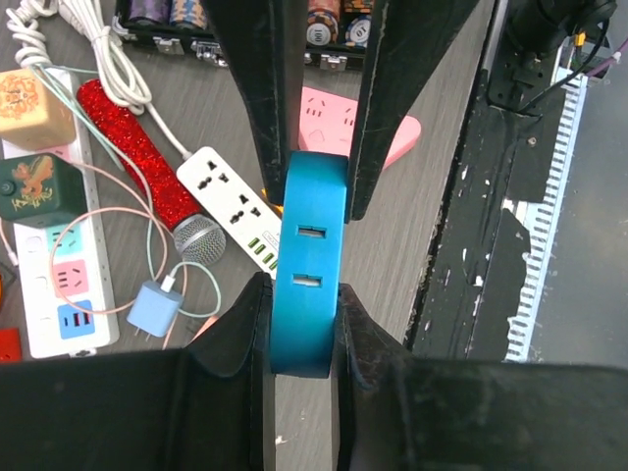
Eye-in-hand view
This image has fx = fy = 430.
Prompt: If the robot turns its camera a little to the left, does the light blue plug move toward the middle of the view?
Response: Yes.

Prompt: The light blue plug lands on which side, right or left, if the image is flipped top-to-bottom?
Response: Left.

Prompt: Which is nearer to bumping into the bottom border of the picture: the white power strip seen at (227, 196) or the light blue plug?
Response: The light blue plug.

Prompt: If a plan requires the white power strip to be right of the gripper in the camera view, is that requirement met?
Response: No.

